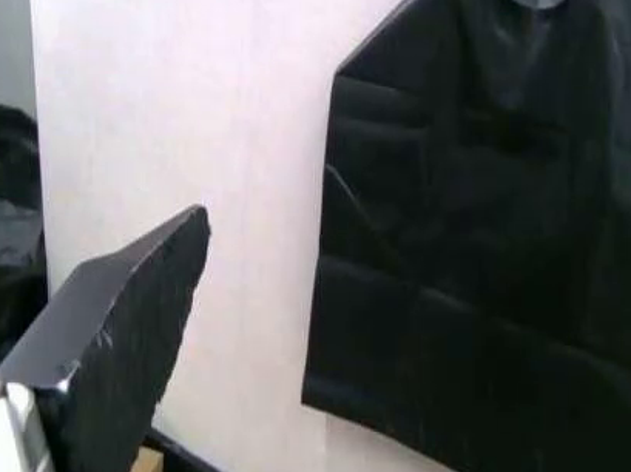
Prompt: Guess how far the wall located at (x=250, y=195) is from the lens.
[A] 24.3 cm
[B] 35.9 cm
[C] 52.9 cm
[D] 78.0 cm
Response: [C]

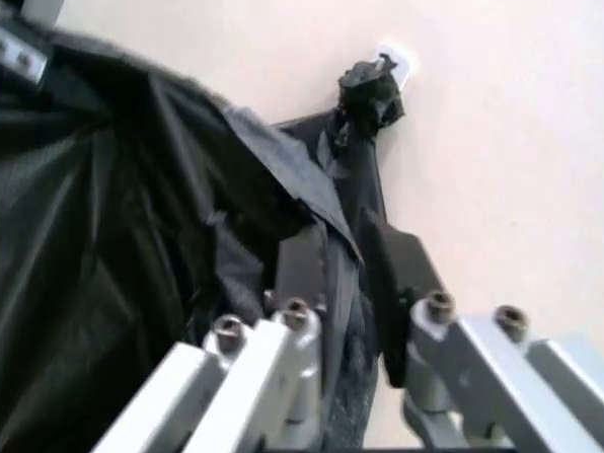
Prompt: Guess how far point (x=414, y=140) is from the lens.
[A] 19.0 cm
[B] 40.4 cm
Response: [B]

